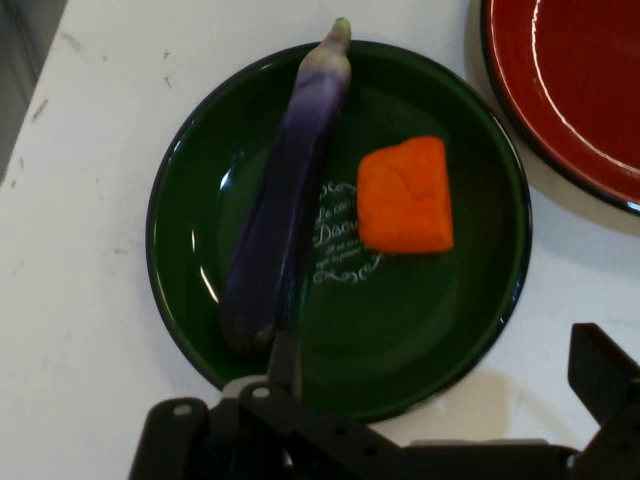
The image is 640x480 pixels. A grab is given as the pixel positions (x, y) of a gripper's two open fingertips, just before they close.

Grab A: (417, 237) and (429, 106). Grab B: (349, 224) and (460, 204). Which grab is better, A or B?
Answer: B

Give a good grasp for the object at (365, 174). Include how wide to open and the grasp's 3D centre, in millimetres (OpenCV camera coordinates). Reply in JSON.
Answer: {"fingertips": [[342, 205], [467, 196]], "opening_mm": 71, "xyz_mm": [47, -22, 346]}

